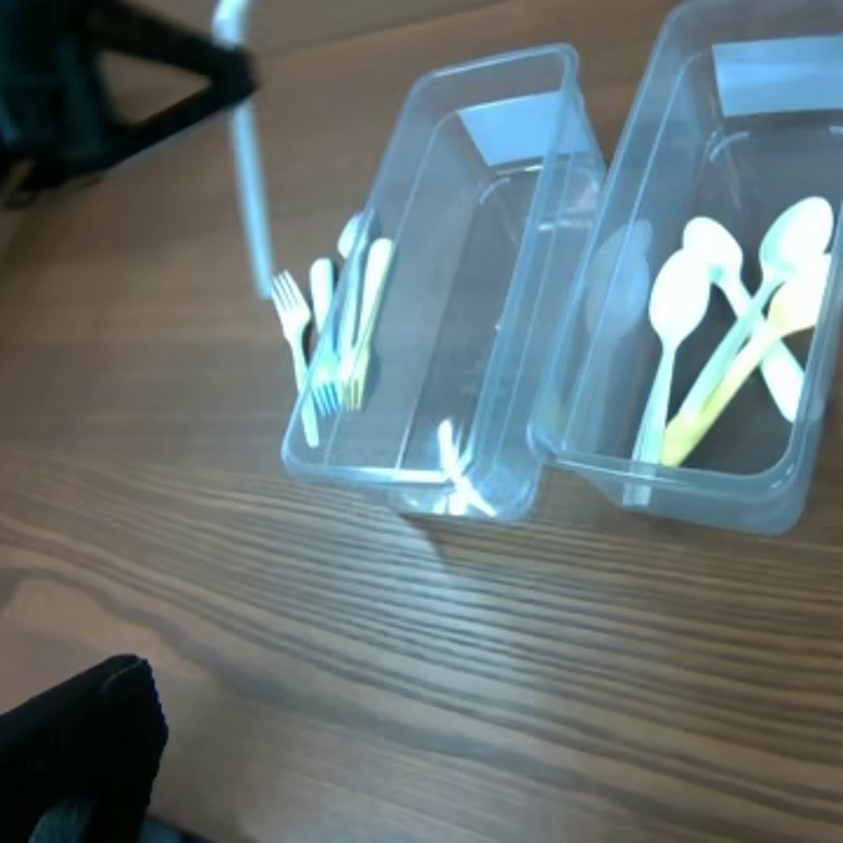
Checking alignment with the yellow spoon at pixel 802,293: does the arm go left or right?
right
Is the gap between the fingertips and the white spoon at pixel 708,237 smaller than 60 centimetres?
yes
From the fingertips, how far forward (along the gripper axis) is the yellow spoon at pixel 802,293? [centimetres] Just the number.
36.2
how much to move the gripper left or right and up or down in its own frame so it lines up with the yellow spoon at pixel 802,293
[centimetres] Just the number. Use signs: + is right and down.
(15.8, 4.6)
